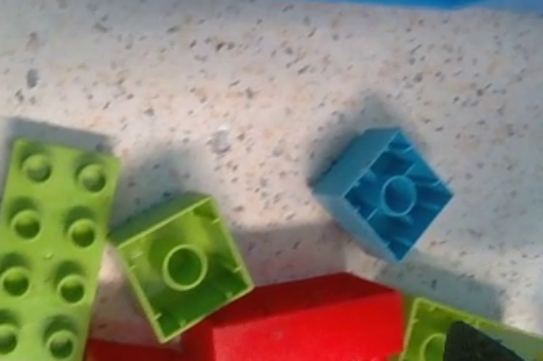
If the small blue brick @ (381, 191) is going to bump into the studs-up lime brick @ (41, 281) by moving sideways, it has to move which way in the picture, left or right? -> Left
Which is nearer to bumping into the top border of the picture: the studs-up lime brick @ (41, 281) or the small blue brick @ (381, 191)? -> The small blue brick
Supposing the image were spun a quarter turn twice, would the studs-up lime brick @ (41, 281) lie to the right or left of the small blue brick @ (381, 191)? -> Right
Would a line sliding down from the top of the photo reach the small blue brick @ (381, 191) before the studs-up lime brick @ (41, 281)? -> Yes
